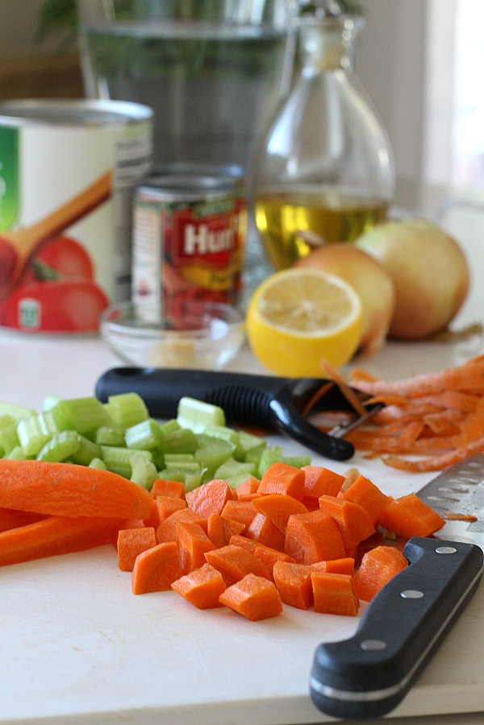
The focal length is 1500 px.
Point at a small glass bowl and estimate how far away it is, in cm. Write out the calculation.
Pixel: (177, 344)
Edge pixels: (102, 336), (244, 337)
Apparent size = √((244 - 102)² + (337 - 336)²) = 142 px
Actual size ≈ 7.4 cm
Depth = focal length × actual size / apparent size = 1500 × 7.4 / 142 = 78.2 cm
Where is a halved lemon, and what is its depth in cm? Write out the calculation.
Pixel: (303, 322)
Edge pixels: (246, 329), (362, 314)
Apparent size = √((362 - 246)² + (329 - 314)²) = 117 px
Actual size ≈ 6.1 cm
Depth = focal length × actual size / apparent size = 1500 × 6.1 / 117 = 78.2 cm
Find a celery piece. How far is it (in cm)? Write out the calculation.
Pixel: (80, 415)
Edge pixels: (50, 412), (108, 416)
Apparent size = √((108 - 50)² + (416 - 412)²) = 58 px
Actual size ≈ 2.5 cm
Depth = focal length × actual size / apparent size = 1500 × 2.5 / 58 = 64.7 cm
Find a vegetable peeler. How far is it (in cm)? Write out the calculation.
Pixel: (248, 401)
Edge pixels: (100, 377), (366, 418)
Apparent size = √((366 - 100)² + (418 - 377)²) = 269 px
Actual size ≈ 12.7 cm
Depth = focal length × actual size / apparent size = 1500 × 12.7 / 269 = 70.8 cm
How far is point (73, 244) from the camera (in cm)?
82.3
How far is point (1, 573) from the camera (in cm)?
57.4
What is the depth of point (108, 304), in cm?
83.7
